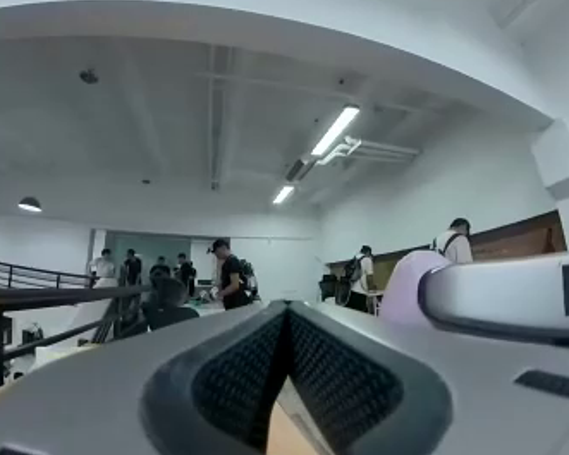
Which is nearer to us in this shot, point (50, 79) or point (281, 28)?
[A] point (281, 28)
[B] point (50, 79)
A

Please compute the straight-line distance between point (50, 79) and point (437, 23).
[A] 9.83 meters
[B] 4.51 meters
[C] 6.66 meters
B

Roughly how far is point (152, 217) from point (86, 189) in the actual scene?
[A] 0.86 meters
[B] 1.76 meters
B

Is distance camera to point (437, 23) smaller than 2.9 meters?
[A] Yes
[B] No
A

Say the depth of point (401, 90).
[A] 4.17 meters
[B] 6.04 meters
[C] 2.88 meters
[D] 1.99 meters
C

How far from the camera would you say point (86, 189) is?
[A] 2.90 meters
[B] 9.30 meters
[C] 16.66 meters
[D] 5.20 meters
D

